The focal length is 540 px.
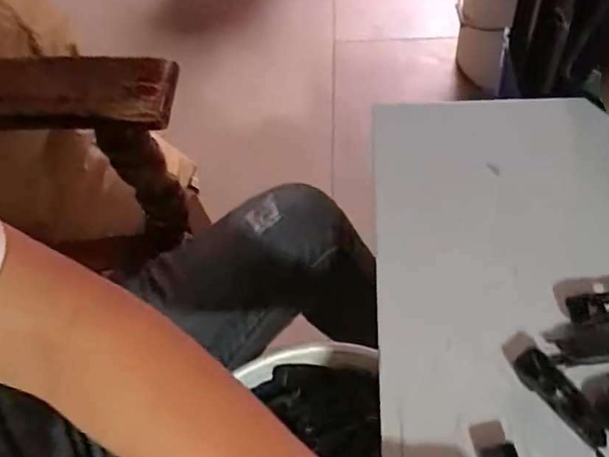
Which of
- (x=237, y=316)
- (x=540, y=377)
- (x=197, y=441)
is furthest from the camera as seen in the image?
(x=237, y=316)

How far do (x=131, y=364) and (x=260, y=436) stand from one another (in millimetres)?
74

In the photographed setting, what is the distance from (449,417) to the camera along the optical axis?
12.09 inches

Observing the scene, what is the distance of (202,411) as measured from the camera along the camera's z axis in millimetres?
284

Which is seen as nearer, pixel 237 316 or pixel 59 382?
pixel 59 382

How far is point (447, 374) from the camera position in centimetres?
32.0

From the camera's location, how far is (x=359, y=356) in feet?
1.809

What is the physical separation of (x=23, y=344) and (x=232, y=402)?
0.352ft

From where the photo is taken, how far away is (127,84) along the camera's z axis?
543 millimetres

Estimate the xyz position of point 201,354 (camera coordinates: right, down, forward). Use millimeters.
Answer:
(-53, 67, 311)

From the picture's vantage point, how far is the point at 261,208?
1.839 feet

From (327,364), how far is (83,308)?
1.046 feet

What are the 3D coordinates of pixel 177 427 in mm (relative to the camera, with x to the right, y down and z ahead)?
(-59, 94, 282)

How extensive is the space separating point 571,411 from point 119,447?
24.1 centimetres

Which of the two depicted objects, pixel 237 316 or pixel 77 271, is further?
pixel 237 316

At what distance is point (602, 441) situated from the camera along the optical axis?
0.930 ft

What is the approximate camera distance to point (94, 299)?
30.6 cm

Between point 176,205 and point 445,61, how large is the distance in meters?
0.915

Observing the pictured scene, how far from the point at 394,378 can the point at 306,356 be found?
0.847 feet

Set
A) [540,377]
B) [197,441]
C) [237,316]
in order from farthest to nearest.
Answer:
[237,316] > [540,377] > [197,441]

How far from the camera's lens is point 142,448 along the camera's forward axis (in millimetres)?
294

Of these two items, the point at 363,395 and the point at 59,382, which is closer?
the point at 59,382

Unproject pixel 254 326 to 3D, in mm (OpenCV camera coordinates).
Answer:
(-45, 94, 555)
